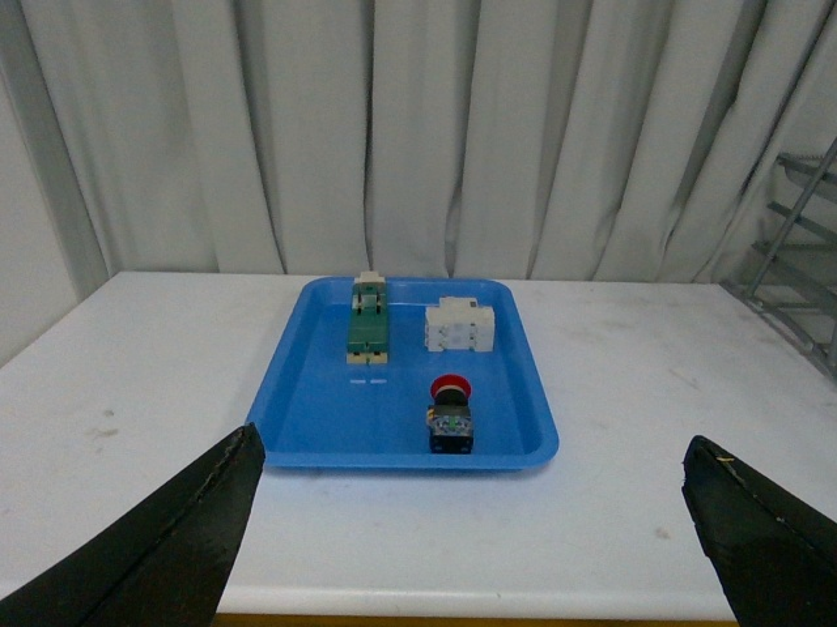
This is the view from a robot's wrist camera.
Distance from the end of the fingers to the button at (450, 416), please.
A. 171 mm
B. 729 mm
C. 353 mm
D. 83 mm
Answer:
C. 353 mm
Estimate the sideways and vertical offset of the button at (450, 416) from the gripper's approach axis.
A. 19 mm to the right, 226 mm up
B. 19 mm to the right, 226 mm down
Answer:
B. 19 mm to the right, 226 mm down
